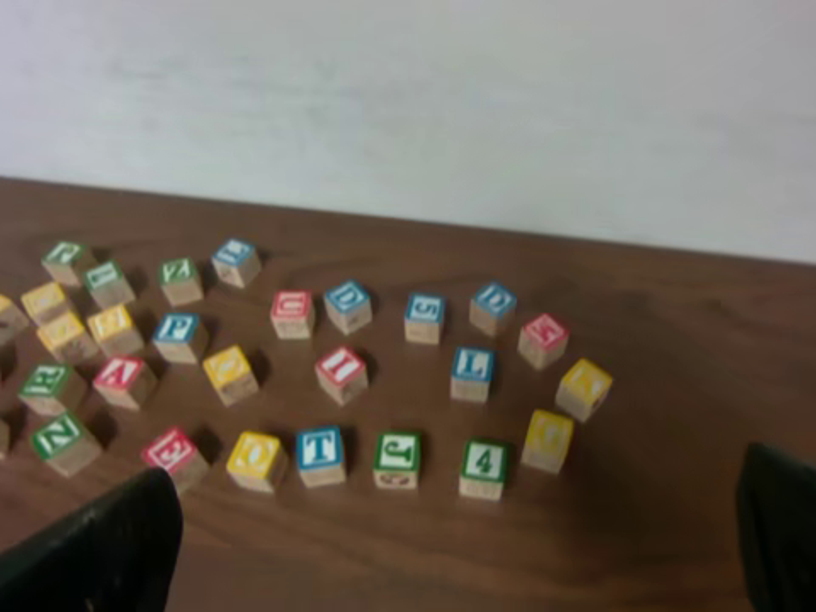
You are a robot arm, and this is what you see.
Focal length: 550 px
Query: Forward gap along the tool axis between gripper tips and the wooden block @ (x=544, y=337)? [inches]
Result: ~13.1 inches
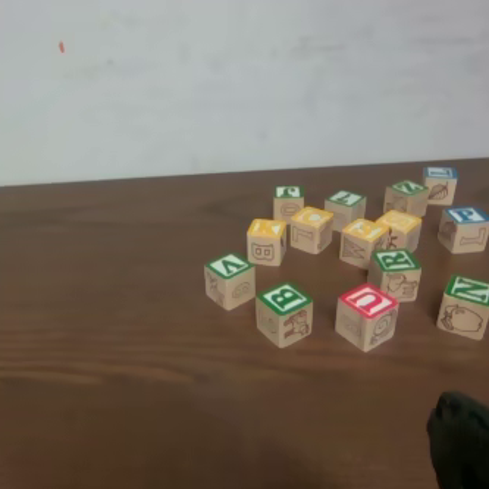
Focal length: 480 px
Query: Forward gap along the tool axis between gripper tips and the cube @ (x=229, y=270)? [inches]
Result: ~10.1 inches
